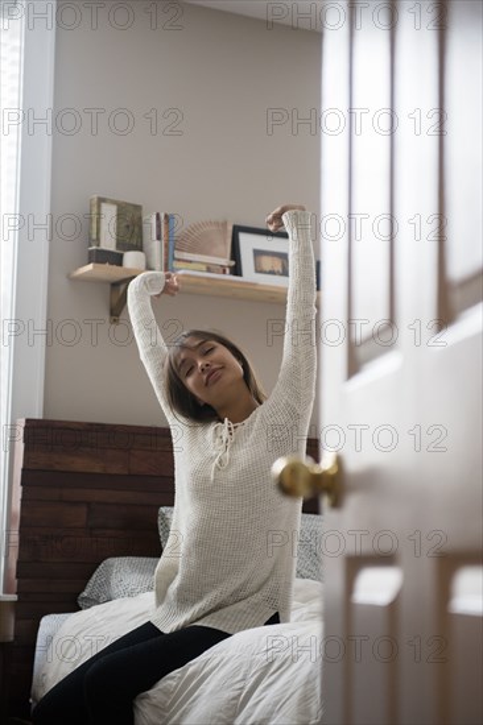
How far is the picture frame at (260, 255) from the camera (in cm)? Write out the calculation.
Edge pixels: (260, 228), (260, 284)
True span ≈ 21.4 cm
Apparent span = 284 - 228 = 56 px
Focal length ≈ 1040 px
Distance from the camera = focal length · true span / apparent span = 1040 · 21.4 / 56 = 397.4 cm
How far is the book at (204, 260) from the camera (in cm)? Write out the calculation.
Edge pixels: (174, 255), (234, 263)
True span ≈ 22.5 cm
Apparent span = √((234 - 174)² + (263 - 255)²) = 61 px
Distance from the camera = focal length · true span / apparent span = 1040 · 22.5 / 61 = 383.6 cm
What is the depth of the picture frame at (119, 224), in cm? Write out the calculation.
Edge pixels: (115, 199), (115, 251)
True span ≈ 18.6 cm
Apparent span = 251 - 199 = 52 px
Distance from the camera = focal length · true span / apparent span = 1040 · 18.6 / 52 = 372.0 cm
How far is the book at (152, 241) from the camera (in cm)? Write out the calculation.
Edge pixels: (153, 213), (154, 270)
True span ≈ 20.7 cm
Apparent span = √((154 - 153)² + (270 - 213)²) = 57 px
Distance from the camera = focal length · true span / apparent span = 1040 · 20.7 / 57 = 377.7 cm
